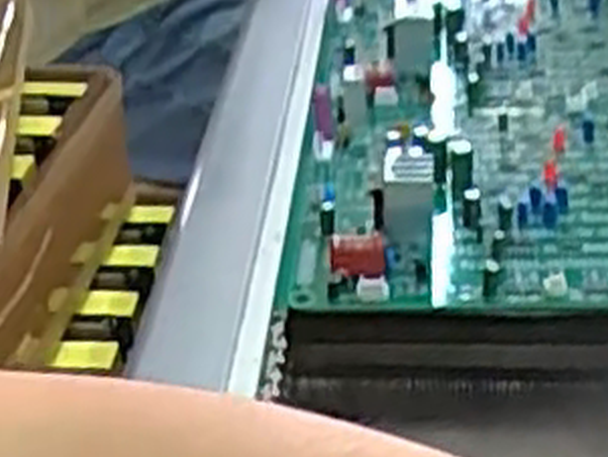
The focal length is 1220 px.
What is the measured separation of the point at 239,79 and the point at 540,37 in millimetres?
190

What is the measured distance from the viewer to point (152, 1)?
1146 millimetres

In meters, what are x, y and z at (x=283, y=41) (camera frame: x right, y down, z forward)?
(-0.011, -0.106, 0.689)

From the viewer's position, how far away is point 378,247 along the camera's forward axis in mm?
484

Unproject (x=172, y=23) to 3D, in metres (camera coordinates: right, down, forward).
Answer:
(-0.124, -0.195, 1.162)

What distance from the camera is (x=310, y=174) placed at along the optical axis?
0.574 metres

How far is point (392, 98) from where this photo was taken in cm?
63.5

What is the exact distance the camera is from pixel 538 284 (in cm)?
49.1

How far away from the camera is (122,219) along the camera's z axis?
59.3 centimetres

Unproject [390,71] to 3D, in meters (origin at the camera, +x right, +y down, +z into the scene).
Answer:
(0.046, -0.082, 0.636)

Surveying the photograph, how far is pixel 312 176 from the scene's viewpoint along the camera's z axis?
0.573 meters

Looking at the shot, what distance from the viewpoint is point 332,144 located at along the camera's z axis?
23.45 inches

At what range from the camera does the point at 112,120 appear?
1.858 ft
